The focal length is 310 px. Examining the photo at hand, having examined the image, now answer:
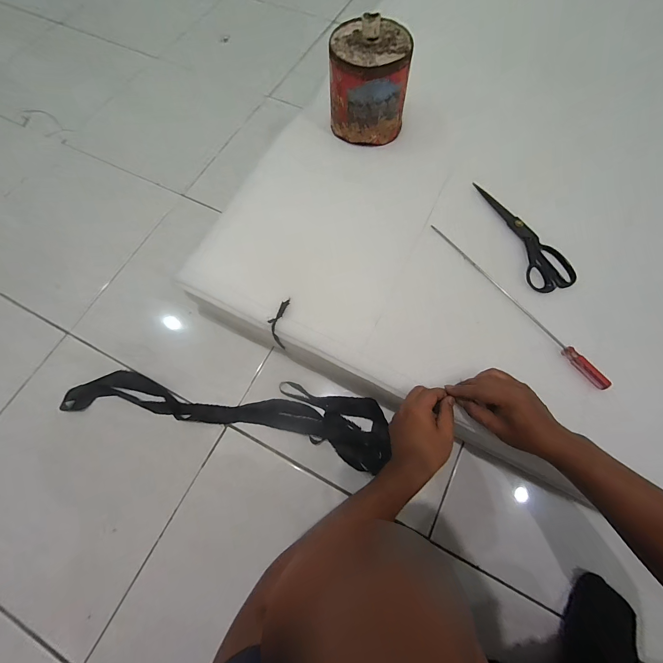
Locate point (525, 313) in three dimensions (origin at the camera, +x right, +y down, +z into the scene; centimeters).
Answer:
(30.2, -2.8, 47.9)

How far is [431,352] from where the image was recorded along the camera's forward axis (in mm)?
479

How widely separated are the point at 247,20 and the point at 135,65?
0.377 metres

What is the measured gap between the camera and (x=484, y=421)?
1.335ft

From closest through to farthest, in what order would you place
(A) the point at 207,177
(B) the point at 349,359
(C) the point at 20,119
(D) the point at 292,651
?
(D) the point at 292,651 < (B) the point at 349,359 < (A) the point at 207,177 < (C) the point at 20,119

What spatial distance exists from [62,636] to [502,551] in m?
0.700

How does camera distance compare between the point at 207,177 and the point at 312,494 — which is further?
the point at 207,177

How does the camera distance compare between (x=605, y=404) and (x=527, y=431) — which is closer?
(x=527, y=431)

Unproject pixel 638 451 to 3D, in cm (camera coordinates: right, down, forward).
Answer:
(50.8, 19.9, 50.7)

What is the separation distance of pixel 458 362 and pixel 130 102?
108.3cm

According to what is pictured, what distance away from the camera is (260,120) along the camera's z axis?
0.806 meters

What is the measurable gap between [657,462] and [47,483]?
1.010m

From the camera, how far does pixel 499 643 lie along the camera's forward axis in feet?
1.520

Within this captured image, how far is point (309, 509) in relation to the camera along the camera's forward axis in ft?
1.687

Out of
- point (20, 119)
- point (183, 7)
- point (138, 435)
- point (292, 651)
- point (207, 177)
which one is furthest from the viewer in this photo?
point (183, 7)

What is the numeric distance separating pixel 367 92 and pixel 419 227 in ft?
0.799

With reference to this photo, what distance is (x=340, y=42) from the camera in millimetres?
511

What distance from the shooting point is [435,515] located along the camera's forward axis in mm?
522

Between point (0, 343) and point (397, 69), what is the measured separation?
916mm

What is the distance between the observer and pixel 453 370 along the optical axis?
471 millimetres

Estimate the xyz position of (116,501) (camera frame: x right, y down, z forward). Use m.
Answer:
(-0.368, 0.292, 0.526)

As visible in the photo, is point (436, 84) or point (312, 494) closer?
point (312, 494)

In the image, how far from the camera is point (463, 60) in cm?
58.4
